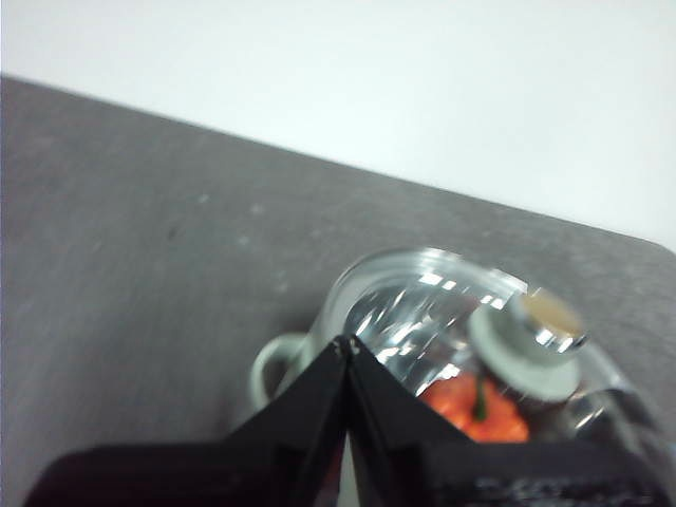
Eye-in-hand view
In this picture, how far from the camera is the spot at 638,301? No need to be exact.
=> 80 centimetres.
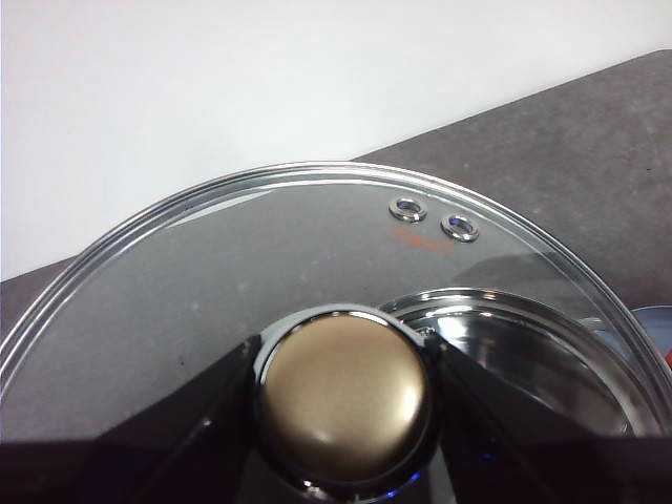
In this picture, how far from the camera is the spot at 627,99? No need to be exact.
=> 87 centimetres.
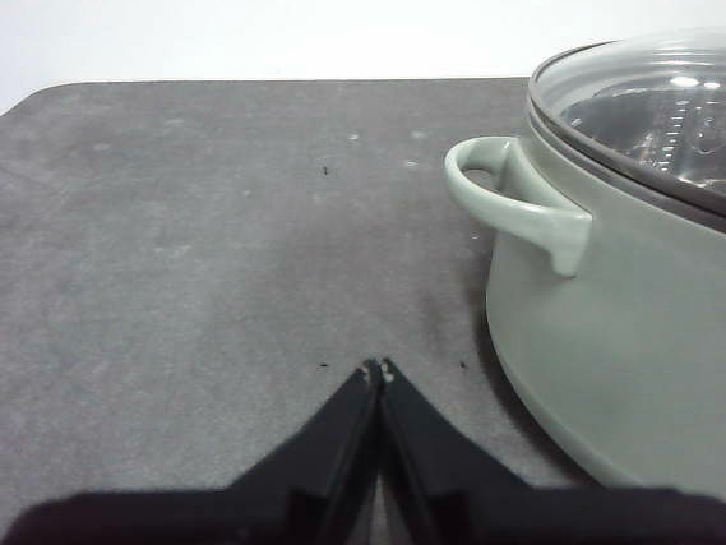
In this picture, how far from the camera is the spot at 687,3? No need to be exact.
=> 71 centimetres.
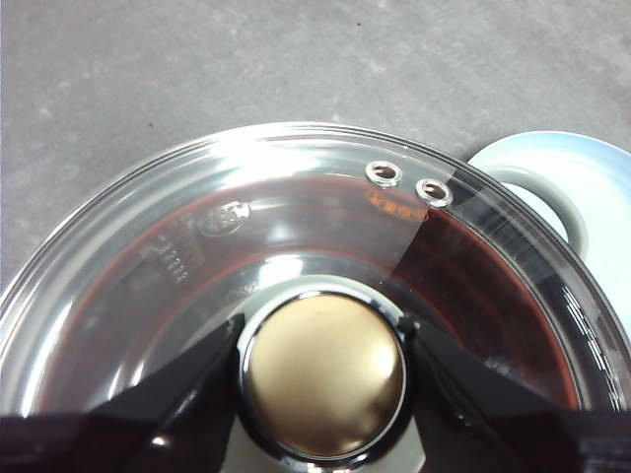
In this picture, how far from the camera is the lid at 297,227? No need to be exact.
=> 21 centimetres.
